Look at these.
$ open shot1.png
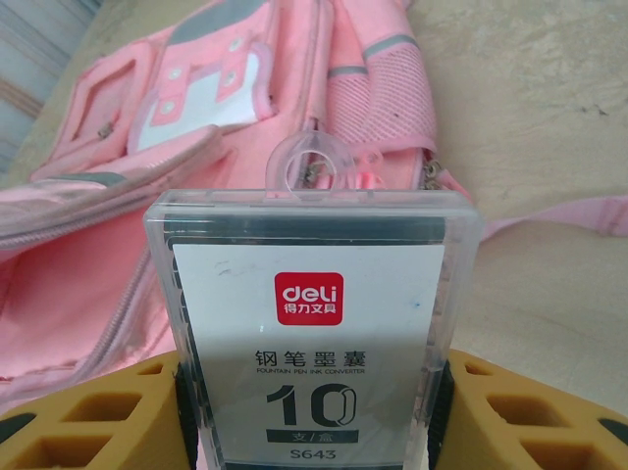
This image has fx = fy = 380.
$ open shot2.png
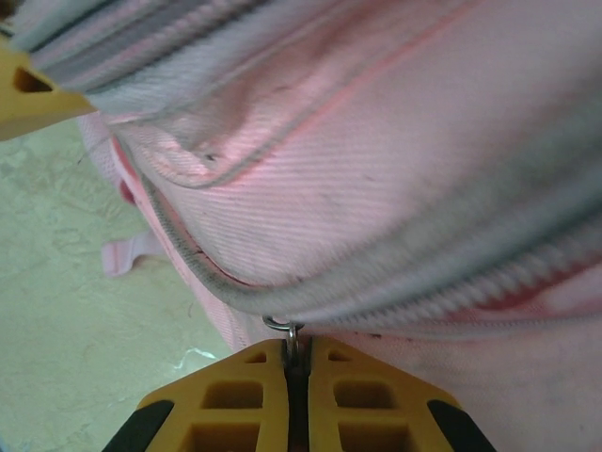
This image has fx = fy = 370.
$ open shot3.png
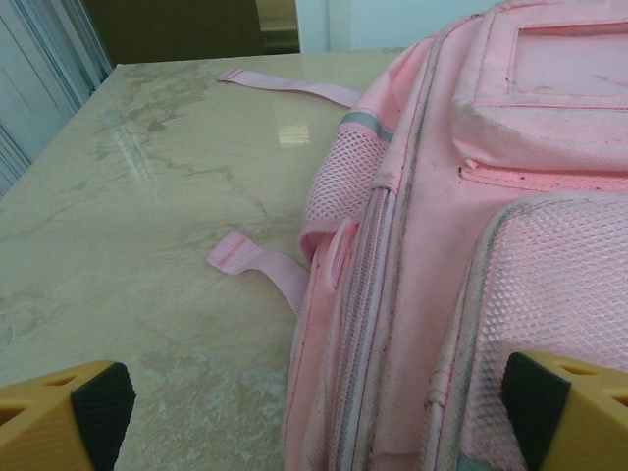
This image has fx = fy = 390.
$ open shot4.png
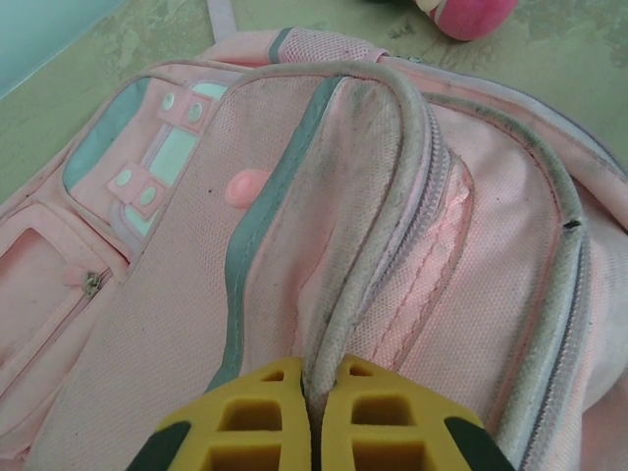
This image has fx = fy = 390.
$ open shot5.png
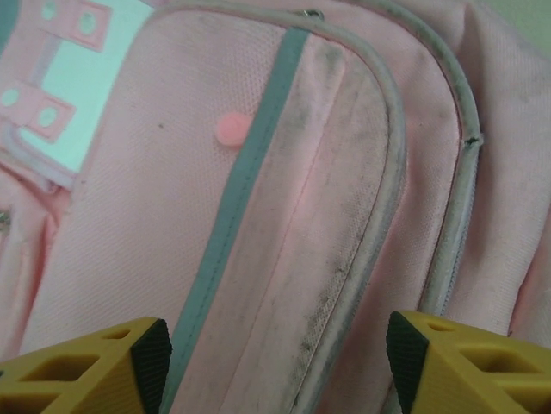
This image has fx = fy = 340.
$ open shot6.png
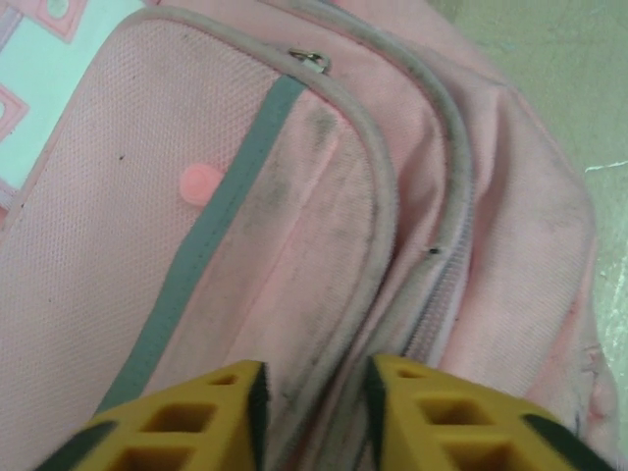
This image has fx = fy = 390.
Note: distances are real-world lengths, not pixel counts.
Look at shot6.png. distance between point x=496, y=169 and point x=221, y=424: 10.0 cm
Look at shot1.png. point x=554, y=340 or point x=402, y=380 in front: point x=402, y=380
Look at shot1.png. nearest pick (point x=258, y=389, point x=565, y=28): point x=258, y=389
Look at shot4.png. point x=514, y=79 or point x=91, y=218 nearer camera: point x=91, y=218
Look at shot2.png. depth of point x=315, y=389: 6.7 cm
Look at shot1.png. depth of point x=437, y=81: 29.5 cm
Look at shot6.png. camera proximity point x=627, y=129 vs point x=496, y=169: point x=496, y=169
